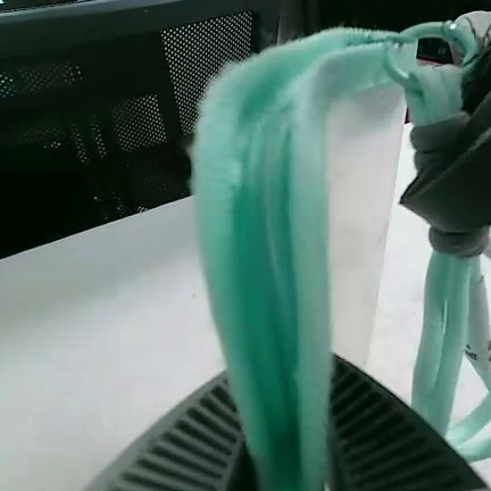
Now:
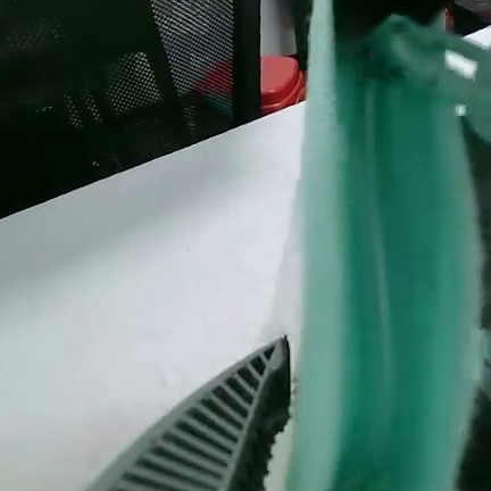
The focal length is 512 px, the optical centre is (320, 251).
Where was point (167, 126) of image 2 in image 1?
[172, 166]
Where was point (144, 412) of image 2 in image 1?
hidden
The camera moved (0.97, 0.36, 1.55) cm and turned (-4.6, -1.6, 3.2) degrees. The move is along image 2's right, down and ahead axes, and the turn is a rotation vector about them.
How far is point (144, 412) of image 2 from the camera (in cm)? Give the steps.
Match in image 1: hidden, so can't triangulate
Depth by eye ≈ 28.1 cm
